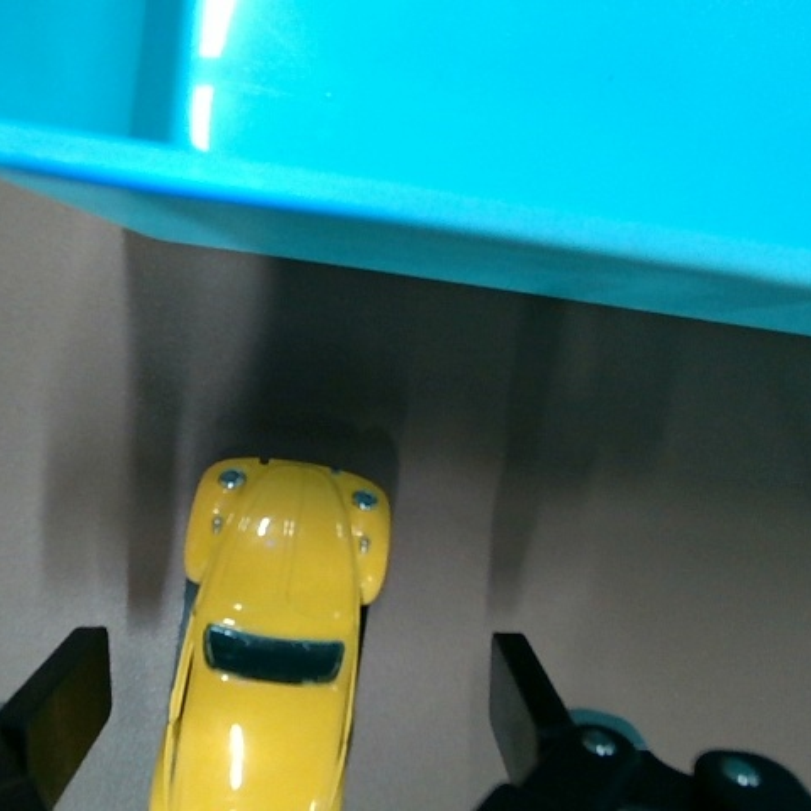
The bin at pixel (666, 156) left of the gripper? Return a boolean.
False
Teleop check: in the wrist view, should I jog up or down to line up with the car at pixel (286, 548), and how far?
Shift 0.028 meters up to line up.
Estimate how far the car sits to the left or right of the gripper tips.
Approximately 0.004 meters left.
